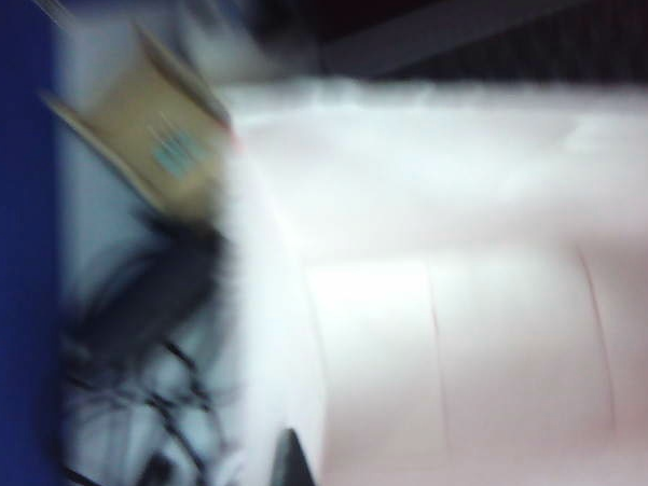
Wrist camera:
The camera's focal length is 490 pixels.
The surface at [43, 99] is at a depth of 398 mm.
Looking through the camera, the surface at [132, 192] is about 398 mm away.
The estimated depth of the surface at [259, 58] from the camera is 368 mm.
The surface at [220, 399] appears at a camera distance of 351 mm.
